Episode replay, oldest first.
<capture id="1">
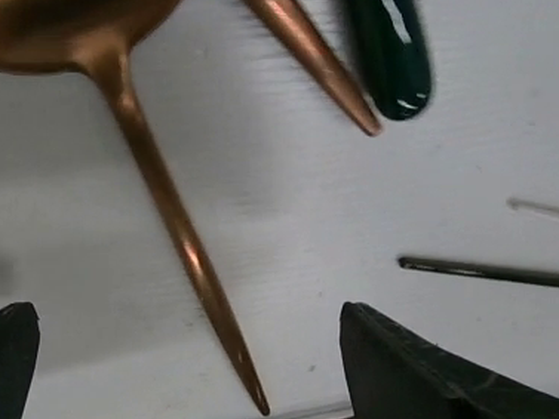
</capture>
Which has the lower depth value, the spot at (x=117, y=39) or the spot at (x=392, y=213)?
Should be the spot at (x=117, y=39).
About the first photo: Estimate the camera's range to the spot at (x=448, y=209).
It's roughly 185 mm from the lens.
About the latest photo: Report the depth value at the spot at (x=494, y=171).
Its depth is about 180 mm.
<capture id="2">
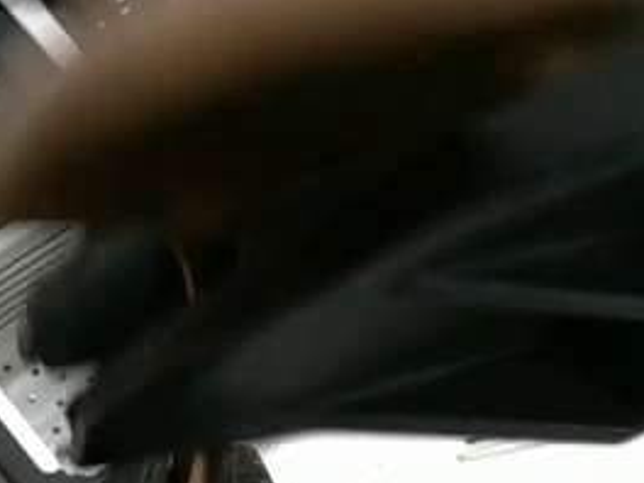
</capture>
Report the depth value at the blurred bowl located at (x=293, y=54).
The blurred bowl located at (x=293, y=54) sits about 88 mm away.
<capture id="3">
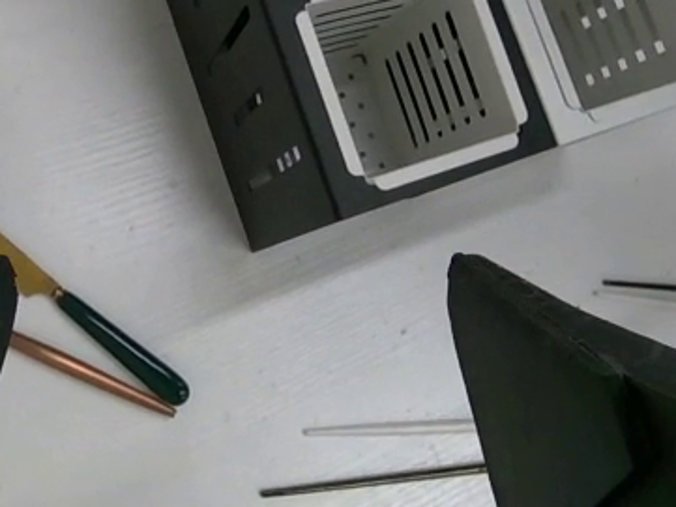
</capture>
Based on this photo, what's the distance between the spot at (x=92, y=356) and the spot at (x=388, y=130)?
Estimated: 200 mm.
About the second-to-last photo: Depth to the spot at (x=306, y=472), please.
The depth is 452 mm.
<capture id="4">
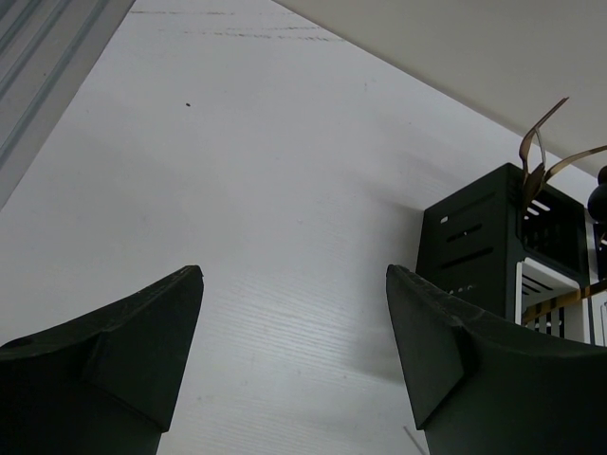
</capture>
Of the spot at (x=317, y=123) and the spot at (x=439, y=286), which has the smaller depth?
The spot at (x=439, y=286) is in front.
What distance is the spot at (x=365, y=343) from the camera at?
That's 381 mm.
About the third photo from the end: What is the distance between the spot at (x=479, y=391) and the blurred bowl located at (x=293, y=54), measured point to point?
I'd say 51 mm.
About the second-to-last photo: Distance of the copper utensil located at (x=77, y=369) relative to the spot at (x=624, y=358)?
About 310 mm.
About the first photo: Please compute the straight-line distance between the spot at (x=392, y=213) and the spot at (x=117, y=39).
Approximately 101 mm.
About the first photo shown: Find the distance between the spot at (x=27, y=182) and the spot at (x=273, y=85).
Straight line: 60 mm.
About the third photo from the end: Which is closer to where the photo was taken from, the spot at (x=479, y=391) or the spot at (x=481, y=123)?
The spot at (x=481, y=123) is in front.
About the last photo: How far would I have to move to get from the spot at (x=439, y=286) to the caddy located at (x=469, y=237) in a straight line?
It comes to 58 mm.
